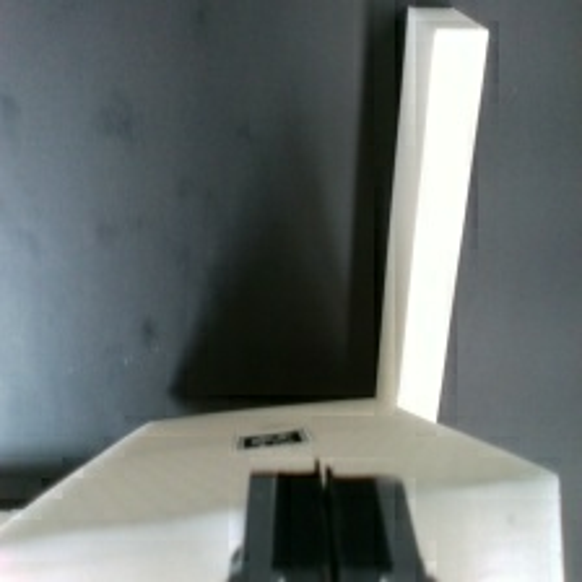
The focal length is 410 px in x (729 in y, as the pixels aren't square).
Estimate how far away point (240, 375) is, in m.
0.217
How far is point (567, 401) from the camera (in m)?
0.243
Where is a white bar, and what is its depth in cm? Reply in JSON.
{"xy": [445, 53], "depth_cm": 15.2}
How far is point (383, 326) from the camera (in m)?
0.213
